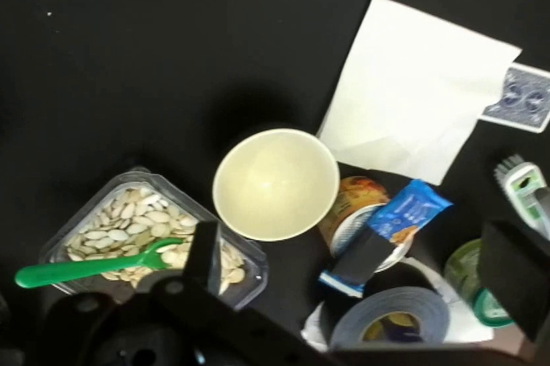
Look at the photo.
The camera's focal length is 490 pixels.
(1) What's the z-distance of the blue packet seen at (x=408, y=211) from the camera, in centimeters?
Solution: 47 centimeters
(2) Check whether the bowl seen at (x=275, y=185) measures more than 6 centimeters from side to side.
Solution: yes
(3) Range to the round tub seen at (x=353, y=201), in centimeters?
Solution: 48 centimeters
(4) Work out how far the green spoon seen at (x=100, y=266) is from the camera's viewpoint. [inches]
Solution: 17 inches
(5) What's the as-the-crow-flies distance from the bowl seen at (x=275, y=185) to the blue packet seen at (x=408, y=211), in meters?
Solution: 0.13 meters
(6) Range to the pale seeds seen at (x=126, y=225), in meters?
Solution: 0.45 meters
